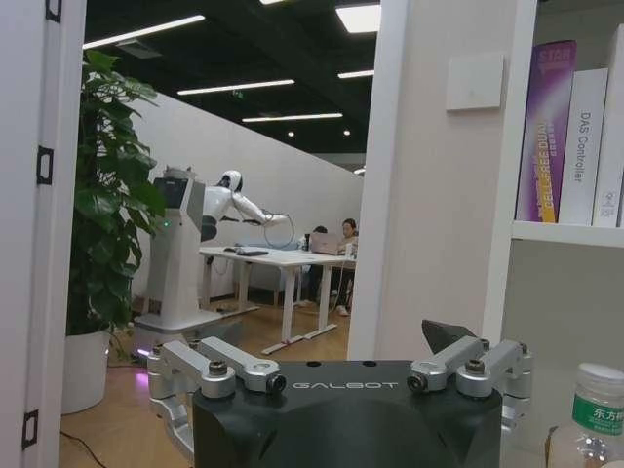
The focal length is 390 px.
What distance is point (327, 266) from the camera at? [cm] Approx. 343.2 centimeters
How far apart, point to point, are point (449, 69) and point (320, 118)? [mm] Approx. 5903 millimeters
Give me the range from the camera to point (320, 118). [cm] Approx. 630.6 centimeters
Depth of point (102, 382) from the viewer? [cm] Approx. 204.2 centimeters
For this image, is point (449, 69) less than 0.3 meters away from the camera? No
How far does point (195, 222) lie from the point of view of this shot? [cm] Approx. 253.8 centimeters
